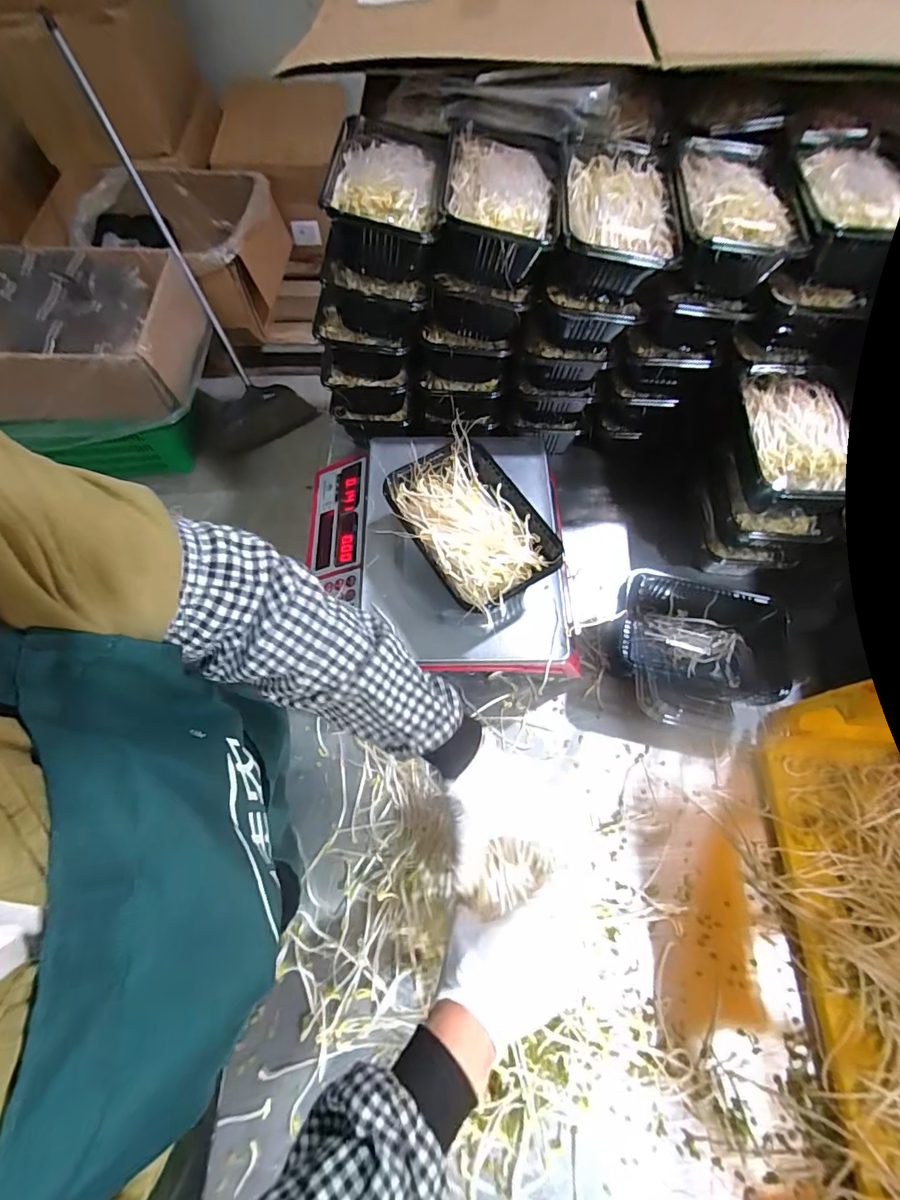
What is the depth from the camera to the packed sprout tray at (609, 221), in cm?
53.0
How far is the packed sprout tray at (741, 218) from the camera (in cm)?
52.8
